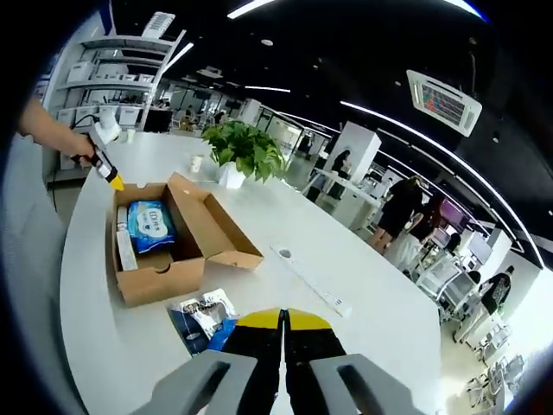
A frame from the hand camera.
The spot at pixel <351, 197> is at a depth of 10.3 feet.
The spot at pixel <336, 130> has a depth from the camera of 18.2 feet.
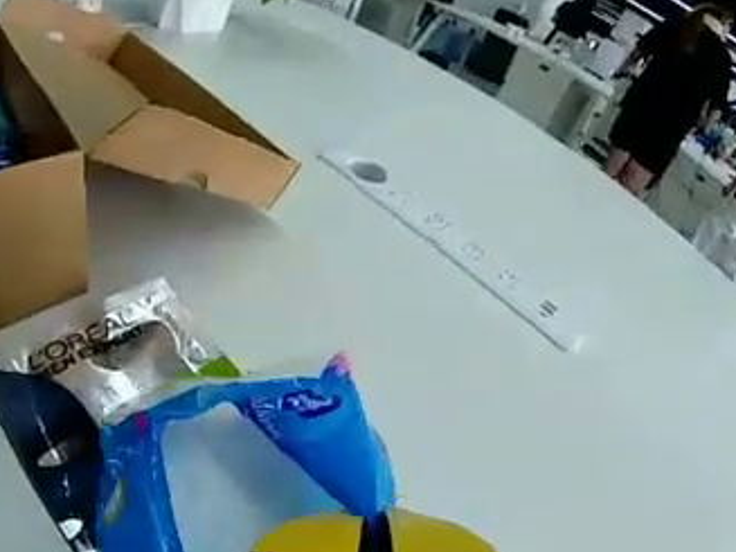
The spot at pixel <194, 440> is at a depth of 0.7 feet.
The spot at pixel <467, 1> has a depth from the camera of 16.0 feet.
